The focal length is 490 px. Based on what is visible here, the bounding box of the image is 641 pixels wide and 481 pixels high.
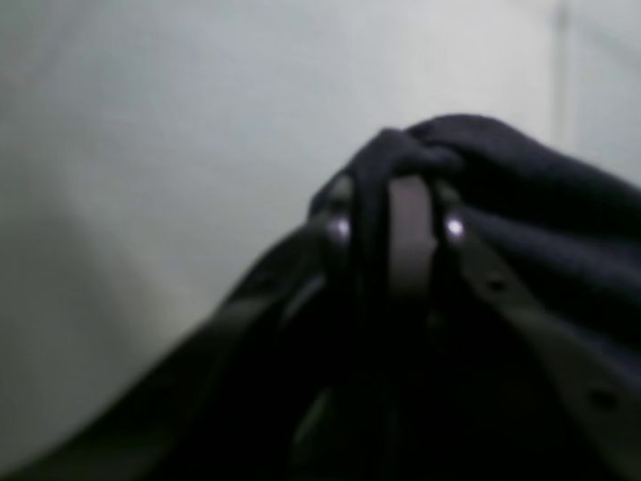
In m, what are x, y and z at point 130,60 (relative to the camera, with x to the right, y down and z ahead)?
(-0.088, -0.084, 0.240)

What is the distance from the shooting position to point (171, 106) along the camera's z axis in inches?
8.91

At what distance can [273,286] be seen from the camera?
0.088 meters

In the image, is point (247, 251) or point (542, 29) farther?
point (542, 29)

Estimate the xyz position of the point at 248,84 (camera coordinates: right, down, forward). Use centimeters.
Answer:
(-3.2, -7.1, 22.9)

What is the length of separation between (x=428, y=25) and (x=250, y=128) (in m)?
0.102

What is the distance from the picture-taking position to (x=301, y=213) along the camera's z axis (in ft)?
0.648

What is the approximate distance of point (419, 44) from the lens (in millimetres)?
231

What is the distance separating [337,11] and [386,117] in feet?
0.232

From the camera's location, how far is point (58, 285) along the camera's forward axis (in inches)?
7.63

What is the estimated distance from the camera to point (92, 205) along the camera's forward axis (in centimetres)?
20.8

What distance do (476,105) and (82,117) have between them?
17.4cm

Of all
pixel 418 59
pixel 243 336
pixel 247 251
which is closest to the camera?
pixel 243 336

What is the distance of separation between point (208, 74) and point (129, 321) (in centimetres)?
11.7

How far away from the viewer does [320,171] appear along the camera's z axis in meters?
0.205

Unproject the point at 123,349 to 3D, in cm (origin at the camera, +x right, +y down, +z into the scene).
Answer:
(-6.8, 3.8, 18.1)

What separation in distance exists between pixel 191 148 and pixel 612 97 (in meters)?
0.191

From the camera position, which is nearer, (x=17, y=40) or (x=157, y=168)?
(x=157, y=168)

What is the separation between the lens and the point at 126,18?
25.3cm

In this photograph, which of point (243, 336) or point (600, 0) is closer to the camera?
point (243, 336)

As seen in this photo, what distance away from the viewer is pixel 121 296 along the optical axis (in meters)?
0.190

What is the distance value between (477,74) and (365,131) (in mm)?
62

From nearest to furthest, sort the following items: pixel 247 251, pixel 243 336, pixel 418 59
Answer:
pixel 243 336
pixel 247 251
pixel 418 59
